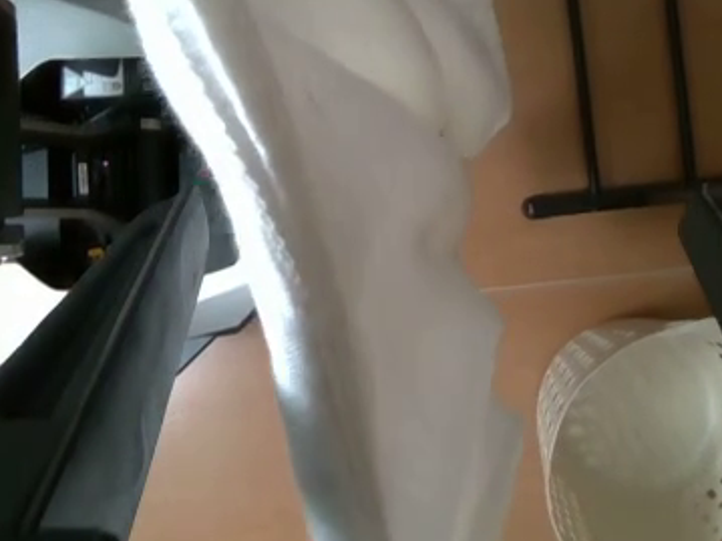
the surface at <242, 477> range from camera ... 123.2 cm.
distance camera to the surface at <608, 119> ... 109.0 cm.
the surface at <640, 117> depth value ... 108.5 cm.
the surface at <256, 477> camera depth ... 122.9 cm.
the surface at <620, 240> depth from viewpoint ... 109.8 cm.
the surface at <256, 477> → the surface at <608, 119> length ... 90.5 cm.
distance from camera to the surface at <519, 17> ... 108.8 cm.
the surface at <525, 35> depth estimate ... 109.0 cm.
